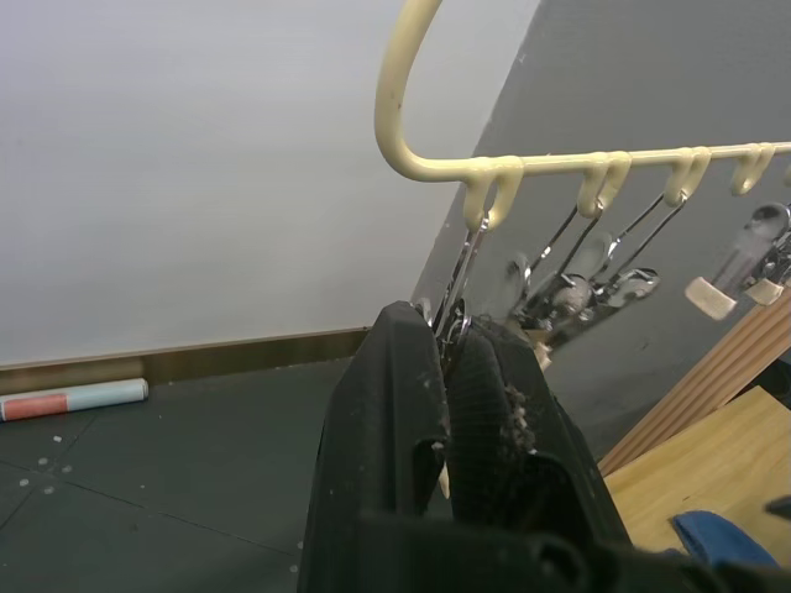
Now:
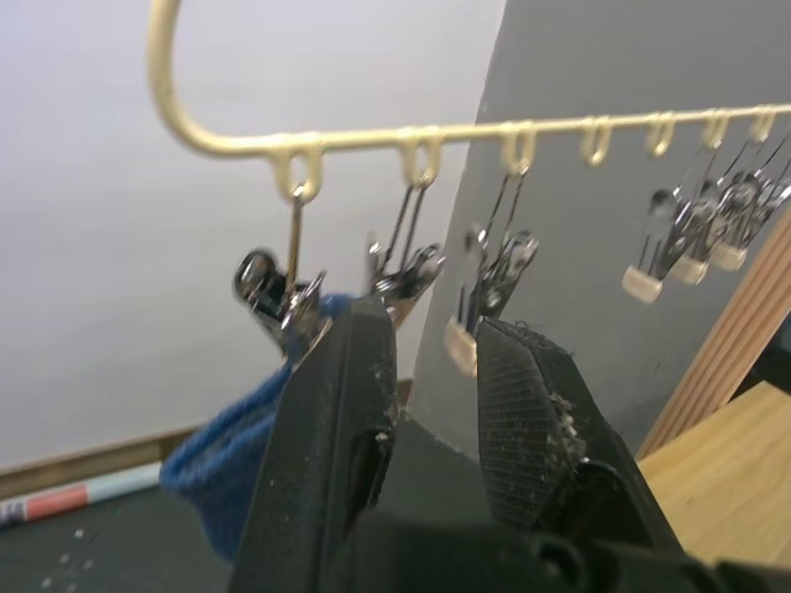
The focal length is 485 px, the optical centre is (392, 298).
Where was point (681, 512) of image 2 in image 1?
[677, 506]
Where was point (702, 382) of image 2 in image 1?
[700, 380]
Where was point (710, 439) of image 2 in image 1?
[707, 438]
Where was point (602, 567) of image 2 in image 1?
on the gripper
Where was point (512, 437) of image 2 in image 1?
on the gripper
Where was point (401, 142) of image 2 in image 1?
moved
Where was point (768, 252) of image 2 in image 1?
out of view
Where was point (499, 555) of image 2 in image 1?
on the gripper
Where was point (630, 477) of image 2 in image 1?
on the gripper
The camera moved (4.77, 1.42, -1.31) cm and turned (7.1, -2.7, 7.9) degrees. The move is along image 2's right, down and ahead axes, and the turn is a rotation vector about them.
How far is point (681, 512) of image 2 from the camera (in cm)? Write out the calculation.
Match in image 1: (677, 506)
Lens distortion: small
With the camera's turn undone = (677, 506) rotated by (-7.1, 2.7, -7.9) degrees = (760, 542)
Parallax in x = 760 - 681 = 79 px
Pixels from centre = 760 - 392 = 368 px
Depth = (focal length · move right - pixels from centre · move ahead) / parallax = (485 · 4.77 - 368 · (-1.31)) / 79 = (2313.45 - (-482.08)) / 79 = 2795.53 / 79 = 35.4 cm
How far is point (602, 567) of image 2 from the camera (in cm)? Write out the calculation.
Match in image 1: it moves with the camera, so can't triangulate
Depth by eye ≈ 5.0 cm
